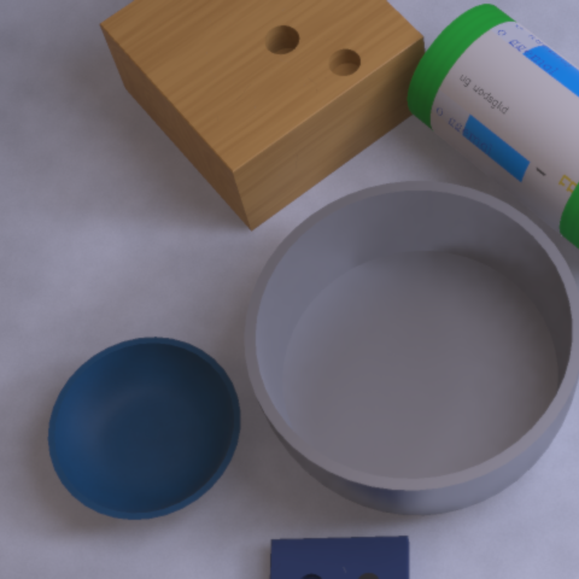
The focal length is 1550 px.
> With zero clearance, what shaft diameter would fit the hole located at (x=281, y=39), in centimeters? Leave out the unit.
1.6
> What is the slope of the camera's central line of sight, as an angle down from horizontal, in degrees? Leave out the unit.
63
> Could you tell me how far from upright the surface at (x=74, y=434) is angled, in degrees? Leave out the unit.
40
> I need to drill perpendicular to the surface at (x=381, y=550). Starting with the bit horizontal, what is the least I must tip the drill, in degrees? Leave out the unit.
90
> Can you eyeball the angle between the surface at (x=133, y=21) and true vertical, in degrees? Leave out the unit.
90
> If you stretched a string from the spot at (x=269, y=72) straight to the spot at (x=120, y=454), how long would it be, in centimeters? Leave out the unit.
18.3
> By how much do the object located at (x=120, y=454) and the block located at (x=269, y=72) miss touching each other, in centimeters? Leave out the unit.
7.0
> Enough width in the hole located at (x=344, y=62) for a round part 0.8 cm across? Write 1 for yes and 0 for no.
1
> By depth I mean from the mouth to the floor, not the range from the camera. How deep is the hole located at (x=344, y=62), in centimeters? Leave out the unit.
1.1
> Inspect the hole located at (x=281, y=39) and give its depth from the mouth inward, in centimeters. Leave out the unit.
1.8
